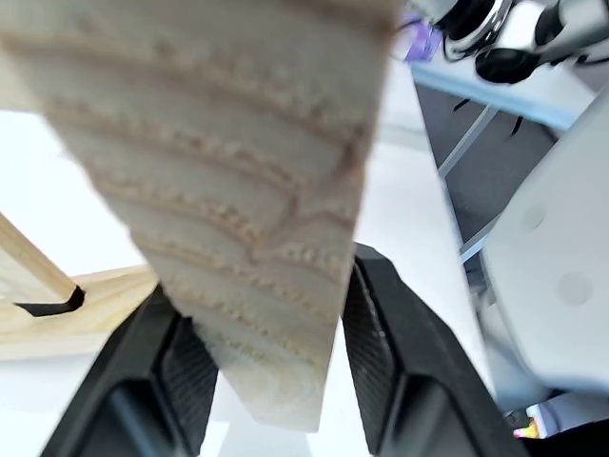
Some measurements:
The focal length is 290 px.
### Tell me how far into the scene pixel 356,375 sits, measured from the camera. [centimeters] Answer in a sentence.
The distance from the camera to pixel 356,375 is 6.7 centimeters.

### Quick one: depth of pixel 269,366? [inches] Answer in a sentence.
The distance from the camera to pixel 269,366 is 2.9 inches.

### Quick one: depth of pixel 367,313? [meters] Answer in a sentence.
The distance from the camera to pixel 367,313 is 0.060 meters.

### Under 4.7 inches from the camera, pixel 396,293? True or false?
true

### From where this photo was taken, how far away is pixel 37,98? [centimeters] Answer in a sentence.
Pixel 37,98 appears at a camera distance of 4.0 centimeters.

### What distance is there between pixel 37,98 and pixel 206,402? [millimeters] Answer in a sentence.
As the crow flies, pixel 37,98 to pixel 206,402 is 64 millimeters.

